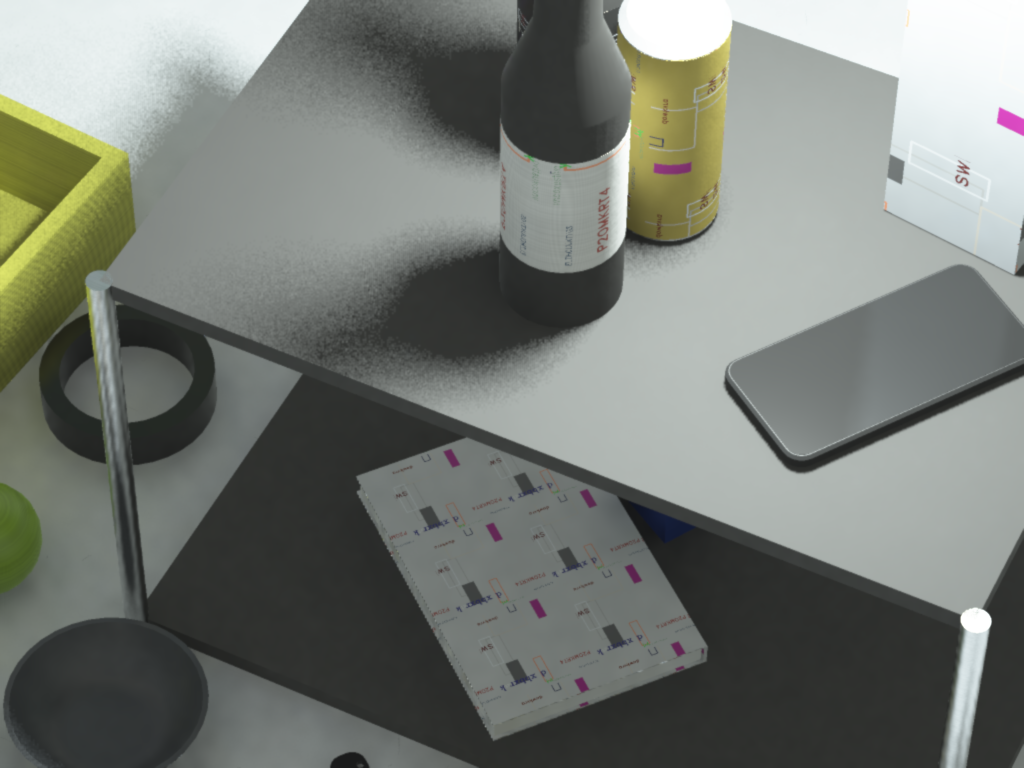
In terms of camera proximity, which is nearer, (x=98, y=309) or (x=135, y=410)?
(x=98, y=309)

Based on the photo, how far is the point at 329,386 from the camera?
7.234 ft

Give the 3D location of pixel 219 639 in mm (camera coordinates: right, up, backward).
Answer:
(-157, -137, -2092)

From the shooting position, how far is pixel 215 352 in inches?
87.97

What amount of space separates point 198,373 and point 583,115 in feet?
1.60

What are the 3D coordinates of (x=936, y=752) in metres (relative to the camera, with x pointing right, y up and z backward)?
(0.223, -0.193, -2.048)

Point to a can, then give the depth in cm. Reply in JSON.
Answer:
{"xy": [675, 112], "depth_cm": 183.7}

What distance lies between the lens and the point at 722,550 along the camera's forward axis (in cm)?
213.2

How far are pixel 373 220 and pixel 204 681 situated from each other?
28.6 centimetres

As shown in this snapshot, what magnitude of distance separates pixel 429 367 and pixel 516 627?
264mm

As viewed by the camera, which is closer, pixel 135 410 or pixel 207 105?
pixel 135 410

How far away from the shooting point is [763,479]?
1817mm

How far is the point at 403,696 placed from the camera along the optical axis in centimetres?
206.9

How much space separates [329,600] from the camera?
2.11m

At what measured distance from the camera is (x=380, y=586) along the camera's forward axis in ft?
6.94

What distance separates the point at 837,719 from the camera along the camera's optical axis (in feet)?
6.76

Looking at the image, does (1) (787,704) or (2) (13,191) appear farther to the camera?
(2) (13,191)

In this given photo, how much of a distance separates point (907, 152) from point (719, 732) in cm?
35.0
